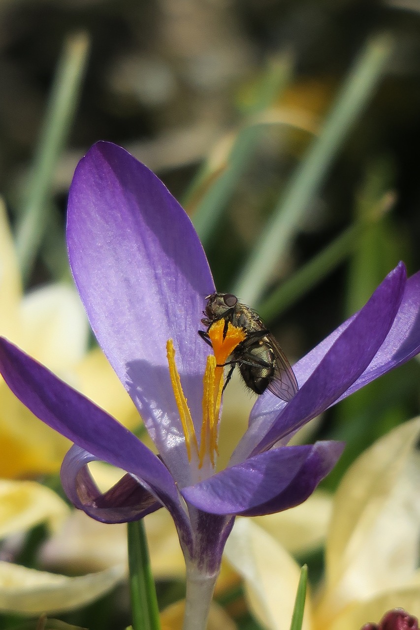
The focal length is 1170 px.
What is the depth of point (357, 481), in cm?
8.7
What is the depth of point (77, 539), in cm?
10.1
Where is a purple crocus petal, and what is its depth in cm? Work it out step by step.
Pixel: (140, 286)
Endpoints: (105, 142), (188, 483)
Span in pixels = sqrt((188 - 105)**2 + (483 - 142)**2) = 351 px
Real span ~ 2.3 cm
Distance = focal length * real span / span in pixels = 1170 * 2.3 / 351 = 7.7 cm
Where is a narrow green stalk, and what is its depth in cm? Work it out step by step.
Pixel: (312, 169)
Endpoints: (242, 298), (386, 37)
Span in pixels = sqrt((386 - 242)**2 + (298 - 37)**2) = 298 px
Real span ~ 3.4 cm
Distance = focal length * real span / span in pixels = 1170 * 3.4 / 298 = 13.3 cm
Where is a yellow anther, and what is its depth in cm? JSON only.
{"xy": [208, 391], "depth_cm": 7.8}
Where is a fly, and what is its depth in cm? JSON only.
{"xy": [252, 348], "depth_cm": 8.2}
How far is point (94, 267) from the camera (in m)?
0.077
